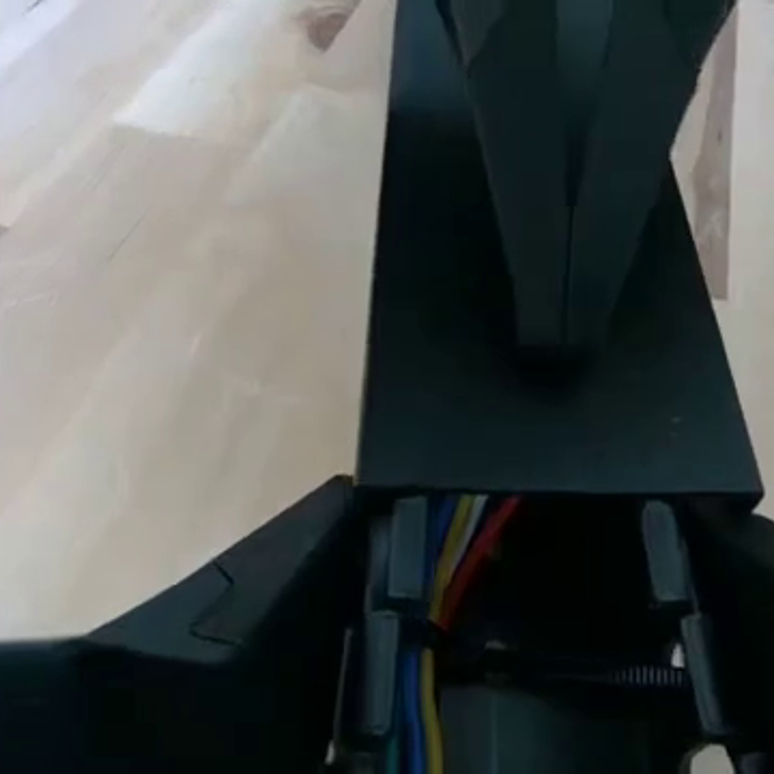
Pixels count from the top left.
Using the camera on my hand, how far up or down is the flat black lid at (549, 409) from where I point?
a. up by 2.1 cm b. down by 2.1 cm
a. up by 2.1 cm
